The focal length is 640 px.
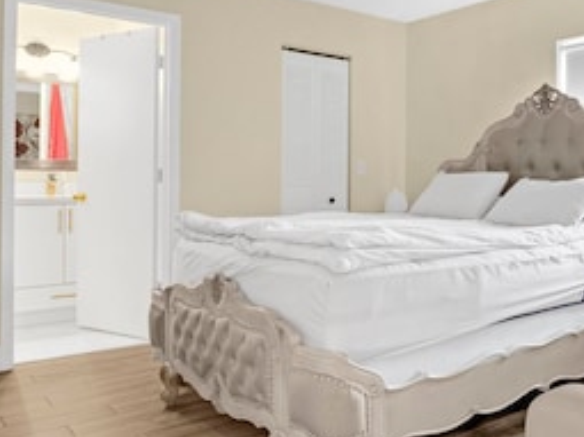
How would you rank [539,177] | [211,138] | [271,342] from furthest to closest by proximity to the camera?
[211,138] → [539,177] → [271,342]

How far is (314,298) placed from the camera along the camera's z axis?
2322 mm

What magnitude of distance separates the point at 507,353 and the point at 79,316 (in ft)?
11.6

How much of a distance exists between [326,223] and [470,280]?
898 millimetres

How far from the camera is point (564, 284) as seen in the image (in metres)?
2.90

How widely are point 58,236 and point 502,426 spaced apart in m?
4.10

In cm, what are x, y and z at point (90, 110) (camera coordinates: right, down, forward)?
(-138, -80, 513)

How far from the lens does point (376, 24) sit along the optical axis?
551 cm

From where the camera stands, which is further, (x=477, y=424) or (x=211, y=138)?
(x=211, y=138)

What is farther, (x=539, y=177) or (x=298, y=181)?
(x=298, y=181)

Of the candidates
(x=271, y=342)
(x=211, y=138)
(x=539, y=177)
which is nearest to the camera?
(x=271, y=342)

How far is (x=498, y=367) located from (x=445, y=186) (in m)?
1.91

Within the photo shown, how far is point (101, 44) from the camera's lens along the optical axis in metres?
4.98

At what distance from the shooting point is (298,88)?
17.0 feet

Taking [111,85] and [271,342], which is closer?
[271,342]

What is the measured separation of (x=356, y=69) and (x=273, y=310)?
3380 millimetres

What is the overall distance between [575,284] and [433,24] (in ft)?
10.2

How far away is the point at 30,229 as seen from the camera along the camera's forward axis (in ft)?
18.5

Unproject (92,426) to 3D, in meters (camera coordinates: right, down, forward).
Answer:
(-0.81, 0.90, 3.22)

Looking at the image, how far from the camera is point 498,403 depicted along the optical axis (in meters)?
2.61

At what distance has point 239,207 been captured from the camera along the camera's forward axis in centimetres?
498

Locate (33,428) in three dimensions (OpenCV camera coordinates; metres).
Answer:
(-1.06, 0.90, 3.26)

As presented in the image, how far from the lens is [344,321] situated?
2279 mm
